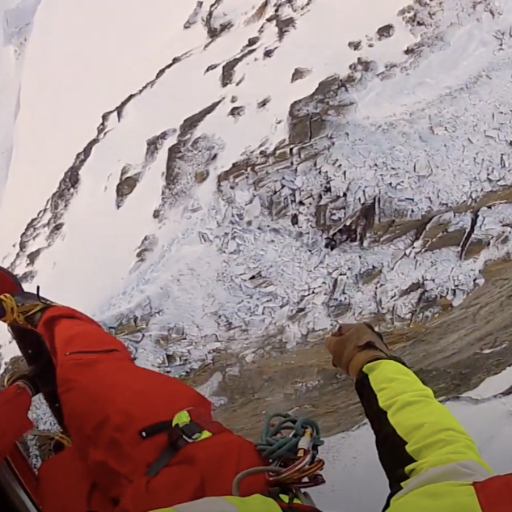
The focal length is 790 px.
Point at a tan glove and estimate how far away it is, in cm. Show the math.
Location: (355, 347)
Opposite edges: (327, 349), (386, 344)
Span in the image = √((386 − 327)² + (349 − 344)²) = 59 px
Physical span ≈ 14.2 cm
Depth = focal length × physical span ÷ span in the image = 790 × 14.2 ÷ 59 = 190.1 cm
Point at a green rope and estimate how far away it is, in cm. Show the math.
Location: (282, 438)
Opposite edges: (256, 443), (319, 429)
Span in the image = √((319 − 256)² + (443 − 429)²) = 65 px
Physical span ≈ 14.5 cm
Depth = focal length × physical span ÷ span in the image = 790 × 14.5 ÷ 65 = 176.2 cm
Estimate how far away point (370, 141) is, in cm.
267.5
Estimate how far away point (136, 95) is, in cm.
275.1
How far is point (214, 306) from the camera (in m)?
2.608
